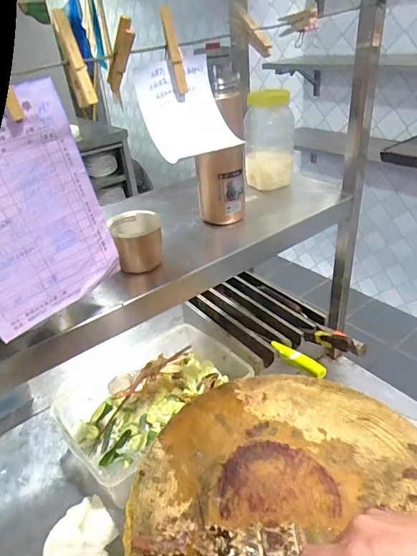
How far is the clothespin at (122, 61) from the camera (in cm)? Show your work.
Edges: (129, 17), (112, 94)
True size ≈ 6.7 cm
Size in the image = √((129 - 112)² + (94 - 17)²) = 79 px
Focal length ≈ 400 px
Depth = focal length · true size / size in the image = 400 · 6.7 / 79 = 33.9 cm
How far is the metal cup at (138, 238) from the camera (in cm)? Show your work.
Edges: (135, 210), (135, 274)
True size ≈ 8.3 cm
Size in the image = 274 - 210 = 64 px
Depth = focal length · true size / size in the image = 400 · 8.3 / 64 = 51.9 cm
